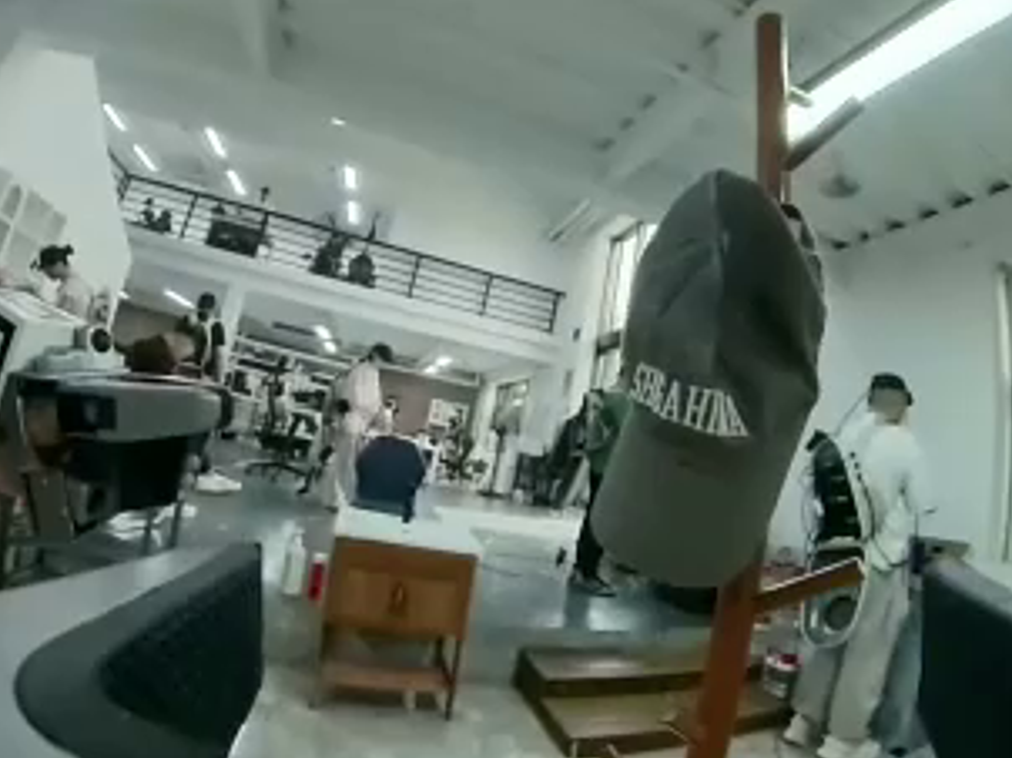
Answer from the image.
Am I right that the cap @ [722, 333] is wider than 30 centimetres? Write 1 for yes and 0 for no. 0
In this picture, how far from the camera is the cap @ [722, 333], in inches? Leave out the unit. 12.3
